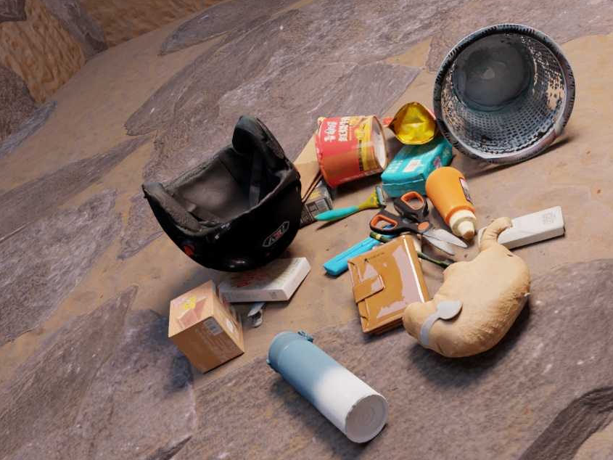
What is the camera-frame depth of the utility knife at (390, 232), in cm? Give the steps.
Edges: (324, 269), (418, 222)
True span across the view ≈ 17.3 cm
Span in the image = sqrt((418 - 324)^2 + (269 - 222)^2) = 105 px
Focal length ≈ 670 px
Depth = focal length * true span / span in the image = 670 * 17.3 / 105 = 110.4 cm
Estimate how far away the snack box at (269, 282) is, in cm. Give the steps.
Edges: (218, 285), (305, 278)
True span across the view ≈ 14.9 cm
Span in the image = sqrt((305 - 218)^2 + (285 - 278)^2) = 87 px
Depth = focal length * true span / span in the image = 670 * 14.9 / 87 = 114.7 cm
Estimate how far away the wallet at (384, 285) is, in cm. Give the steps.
Edges: (377, 247), (399, 324)
True span across the view ≈ 11.7 cm
Span in the image = sqrt((399 - 377)^2 + (324 - 247)^2) = 80 px
Depth = focal length * true span / span in the image = 670 * 11.7 / 80 = 98.0 cm
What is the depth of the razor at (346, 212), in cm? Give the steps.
Edges: (316, 220), (382, 188)
True span across the view ≈ 13.2 cm
Span in the image = sqrt((382 - 316)^2 + (220 - 188)^2) = 73 px
Depth = focal length * true span / span in the image = 670 * 13.2 / 73 = 121.2 cm
